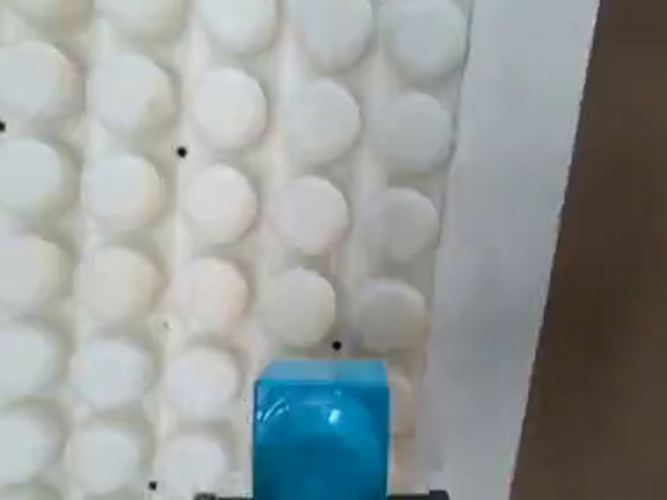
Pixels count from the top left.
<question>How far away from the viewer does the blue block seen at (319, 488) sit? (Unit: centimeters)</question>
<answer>12.1 cm</answer>
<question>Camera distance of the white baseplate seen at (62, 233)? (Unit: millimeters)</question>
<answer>238 mm</answer>
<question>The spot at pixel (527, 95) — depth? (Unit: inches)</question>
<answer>9.9 in</answer>
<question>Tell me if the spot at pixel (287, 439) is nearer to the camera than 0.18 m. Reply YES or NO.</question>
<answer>YES</answer>
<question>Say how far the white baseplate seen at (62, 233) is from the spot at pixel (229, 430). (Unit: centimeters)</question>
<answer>9.0 cm</answer>
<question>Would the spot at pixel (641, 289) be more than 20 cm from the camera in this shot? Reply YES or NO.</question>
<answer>YES</answer>
